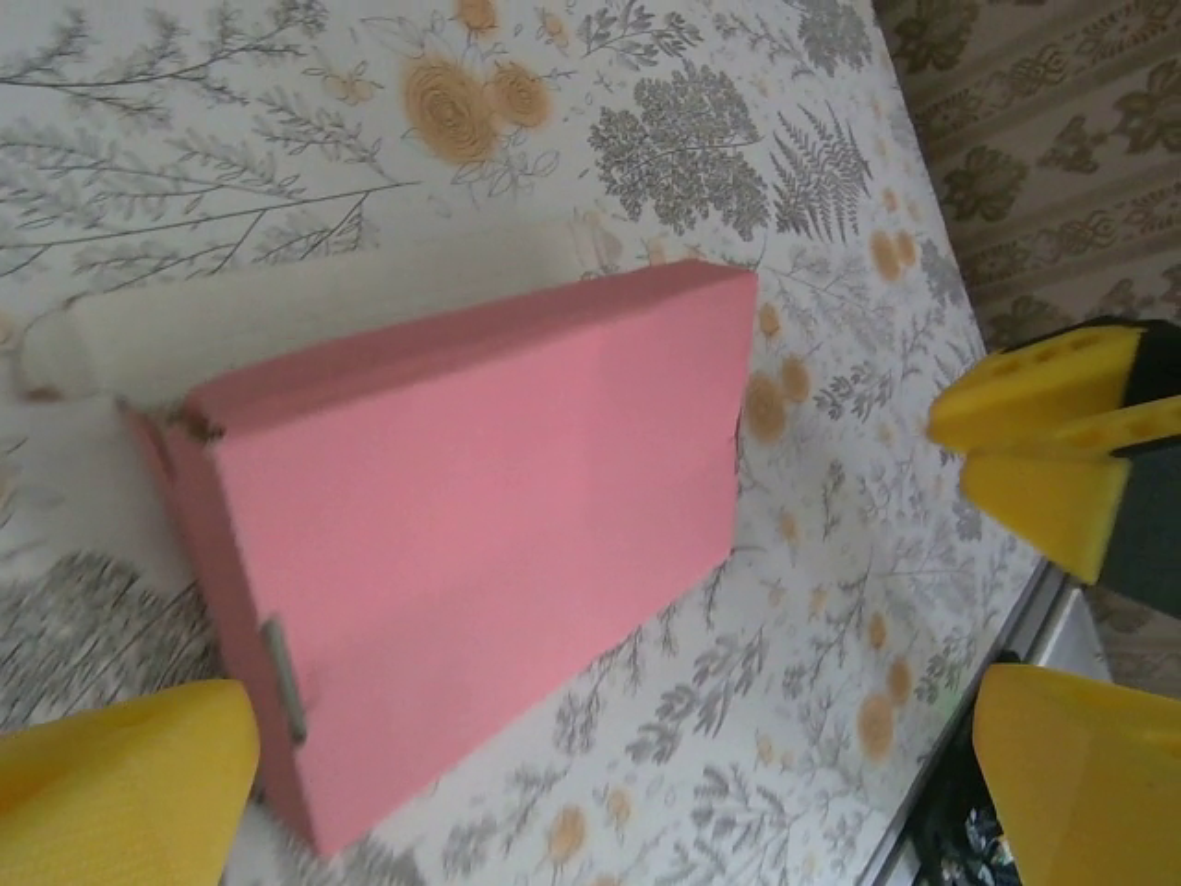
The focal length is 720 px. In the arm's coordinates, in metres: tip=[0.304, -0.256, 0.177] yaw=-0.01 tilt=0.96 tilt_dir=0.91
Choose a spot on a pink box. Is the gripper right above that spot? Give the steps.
Pink box: at (449, 502)
Spot straight below the gripper: (317, 677)
Gap right in the picture ≈ 0.025 m
Gap up in the picture ≈ 0.043 m
Picture right, in the arm's axes = (cos(yaw), sin(yaw)) = (cos(-0.01), sin(-0.01)) = (1.000, -0.010)
Picture up, in the arm's axes = (-sin(yaw), cos(yaw)) = (0.010, 1.000)
Move = gap right · picture right + gap up · picture up = 0.025 · (1.000, -0.010) + 0.043 · (0.010, 1.000) = (0.025, 0.043) m
New position = tip + move = (0.304, -0.256) + (0.025, 0.043) = (0.329, -0.213) m
Length of the move = √(0.025² + 0.043²) = 0.050 m
Lined up (within 0.02 m)? 0.050 ≥ 0.02, so no
